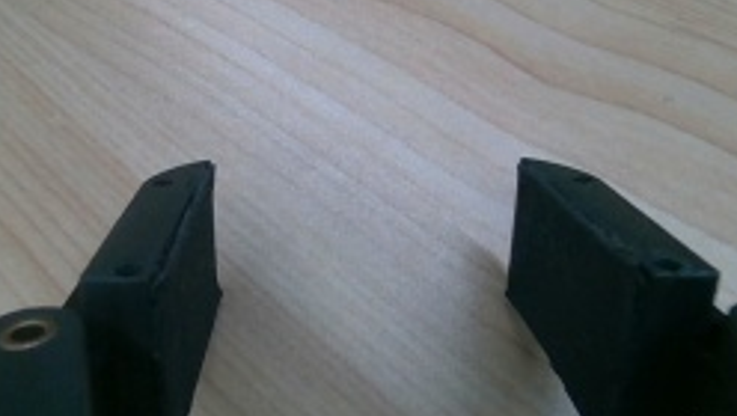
Give me the direct distance from the surface at x=49, y=7 to the surface at x=301, y=43. Round it.

The estimated distance from the surface at x=301, y=43 to the surface at x=49, y=7 is 2 inches.

farther from camera: the surface at x=49, y=7 or the surface at x=702, y=390?

Out of the surface at x=49, y=7 and the surface at x=702, y=390, the one further from the camera is the surface at x=49, y=7.

What depth does the camera see the surface at x=215, y=411 at? Round it.

The estimated depth of the surface at x=215, y=411 from the camera is 4 inches.

How much distance separates the camera from the surface at x=640, y=197? Round it.

The distance between the lens and the surface at x=640, y=197 is 5 inches.

